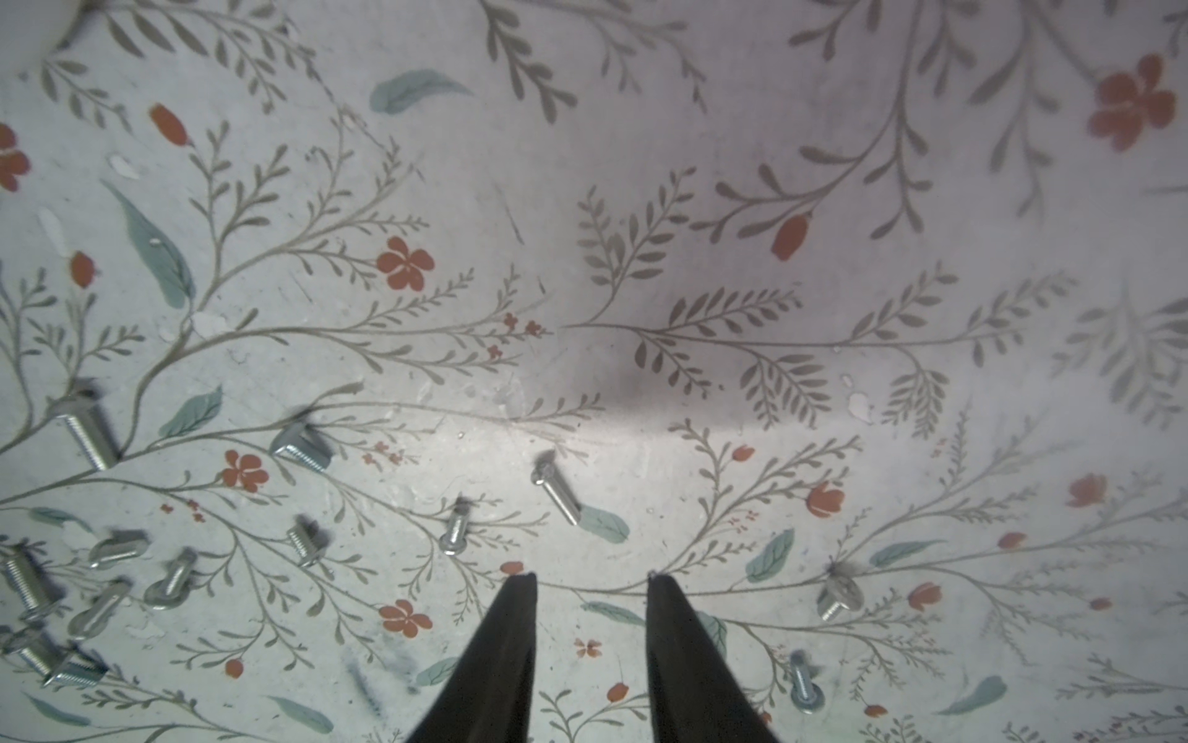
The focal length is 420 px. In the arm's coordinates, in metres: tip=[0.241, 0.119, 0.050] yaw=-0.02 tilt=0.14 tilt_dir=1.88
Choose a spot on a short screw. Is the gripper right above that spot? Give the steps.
Short screw: pixel (294, 442)
Spot straight below the gripper: (597, 486)
Error right in the picture ≈ -0.090 m
Error up in the picture ≈ 0.017 m
Picture right, in the arm's axes = (cos(yaw), sin(yaw)) = (cos(-0.02), sin(-0.02)) = (1.000, -0.020)
Picture up, in the arm's axes = (-sin(yaw), cos(yaw)) = (0.020, 1.000)
Move = error right * picture right + error up * picture up = -0.090 * (1.000, -0.020) + 0.017 * (0.020, 1.000) = (-0.090, 0.019) m
Goal = tip + move = (0.241, 0.119) + (-0.090, 0.019) = (0.151, 0.138) m
Length of the move = sqrt((-0.090)^2 + 0.019^2) = 0.092 m
Lined up (within 0.02 m)? 0.092 >= 0.02, so no
